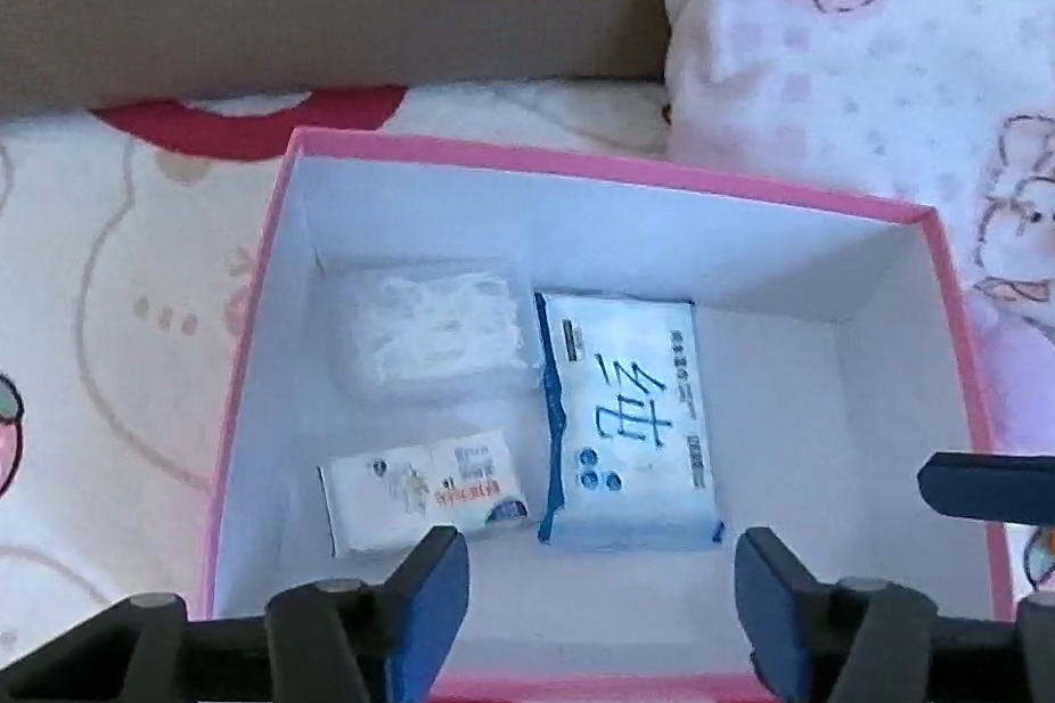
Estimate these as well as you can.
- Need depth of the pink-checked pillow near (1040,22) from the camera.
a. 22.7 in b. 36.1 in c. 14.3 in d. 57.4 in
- c
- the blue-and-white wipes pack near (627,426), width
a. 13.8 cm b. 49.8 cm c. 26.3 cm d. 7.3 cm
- d
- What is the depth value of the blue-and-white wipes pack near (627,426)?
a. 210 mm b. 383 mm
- b
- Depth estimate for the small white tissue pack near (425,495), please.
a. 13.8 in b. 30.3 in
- a
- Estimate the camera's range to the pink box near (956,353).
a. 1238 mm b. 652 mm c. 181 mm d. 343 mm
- d
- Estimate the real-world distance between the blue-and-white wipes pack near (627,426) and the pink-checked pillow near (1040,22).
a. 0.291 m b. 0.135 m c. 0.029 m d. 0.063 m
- a
